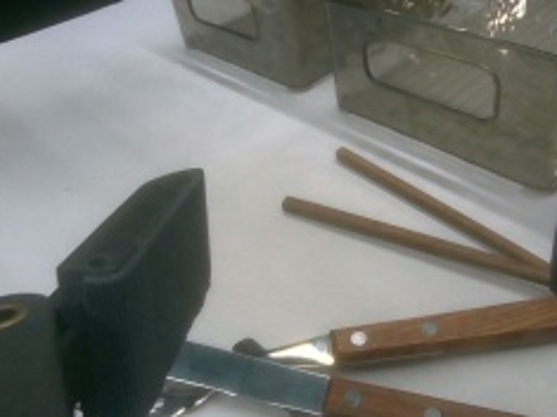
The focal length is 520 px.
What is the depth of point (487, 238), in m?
0.24
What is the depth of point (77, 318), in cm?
6.6
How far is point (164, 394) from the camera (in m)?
0.19
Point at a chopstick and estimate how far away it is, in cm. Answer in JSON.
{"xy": [399, 235], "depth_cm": 24.0}
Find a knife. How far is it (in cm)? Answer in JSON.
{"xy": [527, 323], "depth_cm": 19.0}
